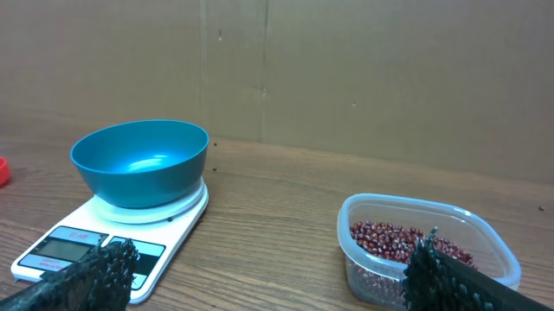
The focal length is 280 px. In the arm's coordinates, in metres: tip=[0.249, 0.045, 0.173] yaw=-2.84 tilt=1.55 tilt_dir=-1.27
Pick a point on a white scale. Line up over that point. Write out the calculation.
White scale: at (158, 225)
Where the gripper would land: below the picture
Gap right in the picture ≈ -0.132 m
Gap up in the picture ≈ 0.196 m
Picture right, in the arm's axes = (cos(yaw), sin(yaw)) = (cos(-2.84), sin(-2.84)) = (-0.955, -0.297)
Picture up, in the arm's axes = (-sin(yaw), cos(yaw)) = (0.297, -0.955)
Move = gap right × picture right + gap up × picture up = -0.132 × (-0.955, -0.297) + 0.196 × (0.297, -0.955) = (0.184, -0.148) m
Target = tip + move = (0.249, 0.045) + (0.184, -0.148) = (0.433, -0.103) m
Length of the move = √(0.184² + (-0.148)²) = 0.236 m
Lined up to begin with (within 0.02 m)? 0.236 ≥ 0.02, so no
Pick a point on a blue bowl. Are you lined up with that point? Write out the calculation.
Blue bowl: at (139, 159)
Where the gripper would land: below the picture
Gap right in the picture ≈ -0.205 m
Gap up in the picture ≈ 0.318 m
Picture right, in the arm's axes = (cos(yaw), sin(yaw)) = (cos(-2.84), sin(-2.84)) = (-0.955, -0.297)
Picture up, in the arm's axes = (-sin(yaw), cos(yaw)) = (0.297, -0.955)
Move = gap right × picture right + gap up × picture up = -0.205 × (-0.955, -0.297) + 0.318 × (0.297, -0.955) = (0.290, -0.243) m
Target = tip + move = (0.249, 0.045) + (0.290, -0.243) = (0.539, -0.198) m
Length of the move = √(0.290² + (-0.243)²) = 0.378 m
Lined up (within 0.02 m)? 0.378 ≥ 0.02, so no
